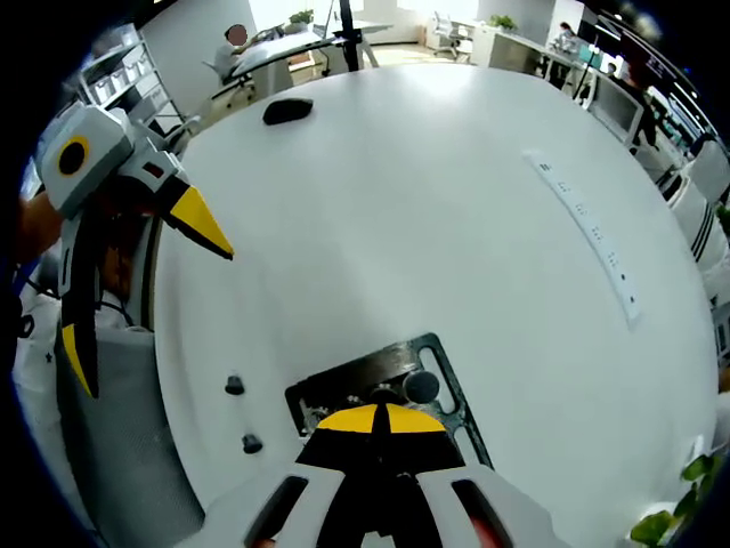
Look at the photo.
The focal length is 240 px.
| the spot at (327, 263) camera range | 22.7 cm. |
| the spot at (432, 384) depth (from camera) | 12.5 cm. |
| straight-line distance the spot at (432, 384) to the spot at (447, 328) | 8.3 cm. |
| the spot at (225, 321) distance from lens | 21.2 cm. |
